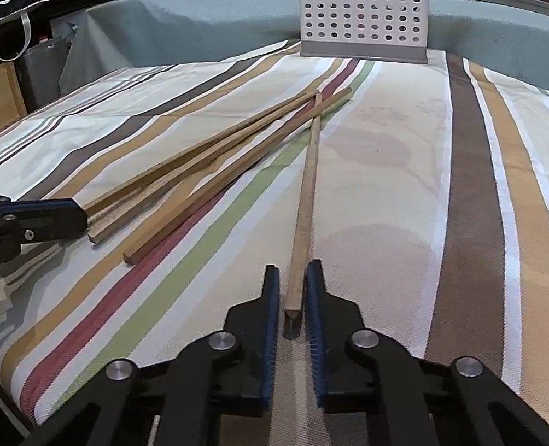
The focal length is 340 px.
Is the point at 418,150 nearer the camera than the point at 271,322, or is it the reverse?
The point at 271,322.

Which is the far one, the point at 343,63 or the point at 384,283?
The point at 343,63.

Please tell me the depth of the point at 23,75 as seen from the camera.
75.9 cm.

Depth of the point at 112,203 from the viewer?
19.1 cm.

Work out how far the point at 127,151 is from the camera's viewpoint.
25.4 cm.

how far between the point at 127,151 and the point at 112,203
8.1 cm.

